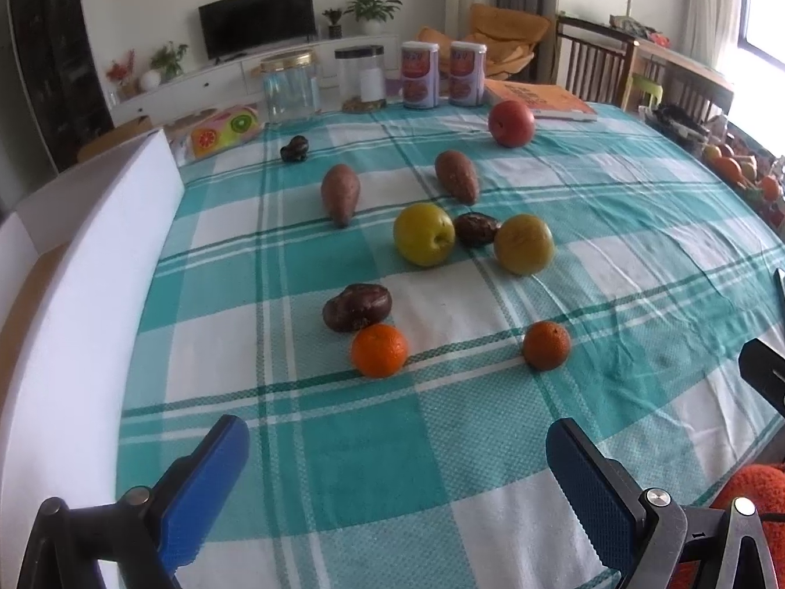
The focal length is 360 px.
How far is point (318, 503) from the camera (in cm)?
17.8
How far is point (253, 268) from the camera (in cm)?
30.1
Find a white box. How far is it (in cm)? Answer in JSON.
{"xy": [104, 258], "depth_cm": 21.7}
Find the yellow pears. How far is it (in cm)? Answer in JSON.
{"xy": [424, 234], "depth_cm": 26.4}
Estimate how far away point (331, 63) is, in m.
2.179
